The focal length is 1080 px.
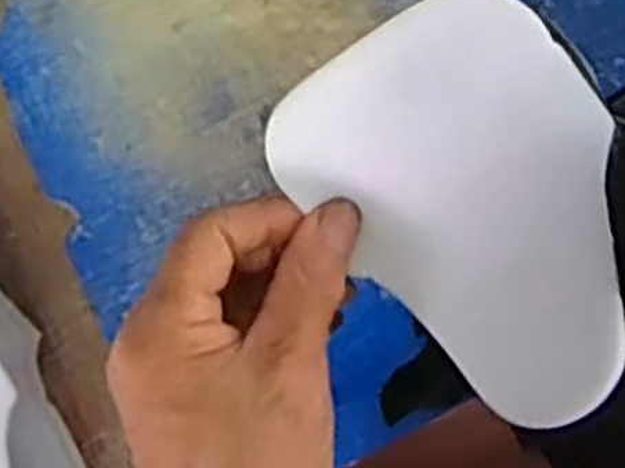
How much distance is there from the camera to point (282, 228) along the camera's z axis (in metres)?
0.37

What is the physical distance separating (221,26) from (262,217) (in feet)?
0.64

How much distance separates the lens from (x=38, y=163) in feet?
1.75

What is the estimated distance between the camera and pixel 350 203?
363mm

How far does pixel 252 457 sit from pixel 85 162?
0.801 ft

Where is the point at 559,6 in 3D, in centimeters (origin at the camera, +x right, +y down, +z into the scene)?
(12.1, -11.2, 51.6)

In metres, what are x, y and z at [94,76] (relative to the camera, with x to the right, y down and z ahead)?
(-0.105, -0.077, 0.531)

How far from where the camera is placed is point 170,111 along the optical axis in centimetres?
53.0

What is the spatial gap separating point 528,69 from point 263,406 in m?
0.13

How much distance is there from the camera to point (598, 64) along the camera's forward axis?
1.674ft

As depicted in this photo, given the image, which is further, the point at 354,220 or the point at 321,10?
the point at 321,10

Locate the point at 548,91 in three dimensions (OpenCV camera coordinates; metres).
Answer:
(0.073, -0.044, 0.327)

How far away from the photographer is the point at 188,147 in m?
0.53

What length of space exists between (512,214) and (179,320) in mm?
108

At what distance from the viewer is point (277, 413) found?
1.080 ft

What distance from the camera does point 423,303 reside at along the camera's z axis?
0.36 m

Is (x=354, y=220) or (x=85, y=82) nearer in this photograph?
(x=354, y=220)

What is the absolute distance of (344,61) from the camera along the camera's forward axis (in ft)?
1.09

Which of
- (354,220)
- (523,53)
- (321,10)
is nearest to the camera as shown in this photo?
(523,53)

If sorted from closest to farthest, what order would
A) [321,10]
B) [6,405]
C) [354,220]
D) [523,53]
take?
[523,53] < [354,220] < [6,405] < [321,10]

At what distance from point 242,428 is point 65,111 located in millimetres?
256

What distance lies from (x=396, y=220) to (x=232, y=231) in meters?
0.05
